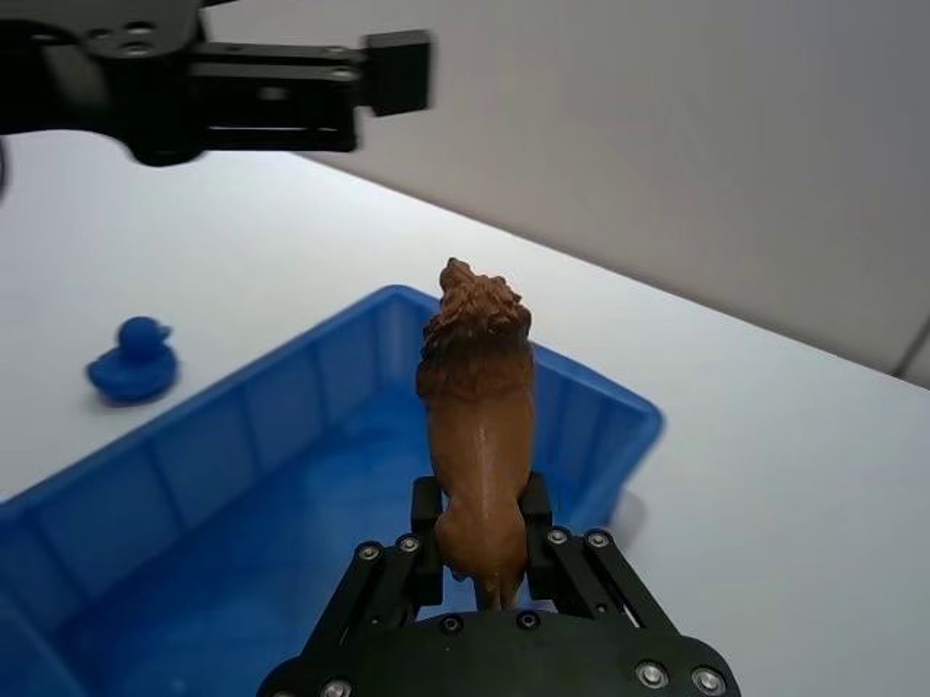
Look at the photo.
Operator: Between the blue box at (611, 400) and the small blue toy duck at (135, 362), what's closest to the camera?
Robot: The blue box.
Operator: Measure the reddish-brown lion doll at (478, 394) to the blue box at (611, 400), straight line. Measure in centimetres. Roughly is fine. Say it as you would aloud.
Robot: Fourteen centimetres.
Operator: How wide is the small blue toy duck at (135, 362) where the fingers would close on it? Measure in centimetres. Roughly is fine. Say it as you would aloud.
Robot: Four centimetres.
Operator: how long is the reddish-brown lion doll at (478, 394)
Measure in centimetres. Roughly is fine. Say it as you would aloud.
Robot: Nine centimetres.
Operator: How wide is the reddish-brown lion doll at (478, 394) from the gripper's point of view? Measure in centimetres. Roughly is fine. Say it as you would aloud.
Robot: Three centimetres.
